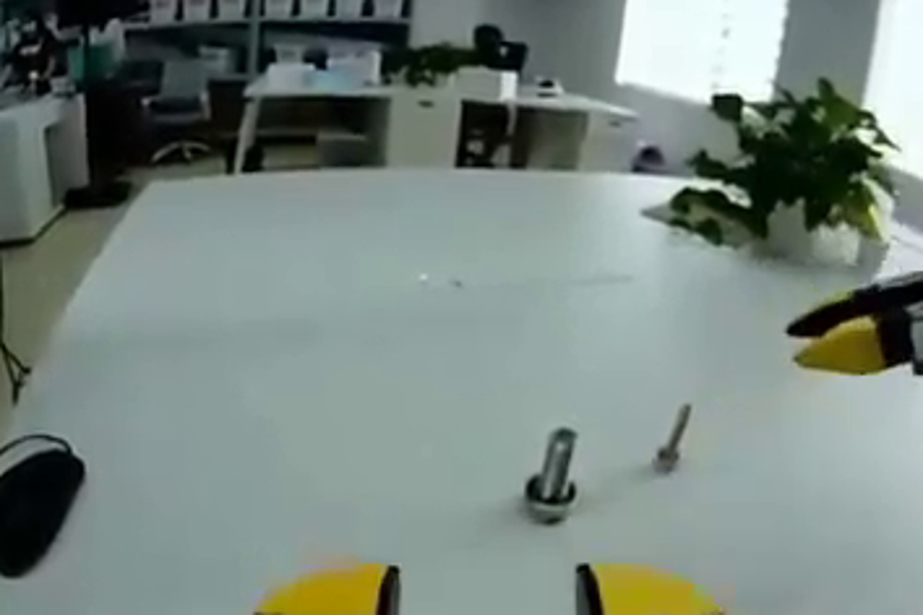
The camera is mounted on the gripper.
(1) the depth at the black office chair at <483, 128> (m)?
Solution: 3.902 m
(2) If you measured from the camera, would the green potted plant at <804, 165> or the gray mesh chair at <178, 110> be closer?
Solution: the green potted plant
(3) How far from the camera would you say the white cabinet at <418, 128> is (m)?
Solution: 2.990 m
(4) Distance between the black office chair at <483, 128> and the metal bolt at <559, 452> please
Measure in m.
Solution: 3.868 m
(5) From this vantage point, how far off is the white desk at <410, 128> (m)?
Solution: 2.989 m
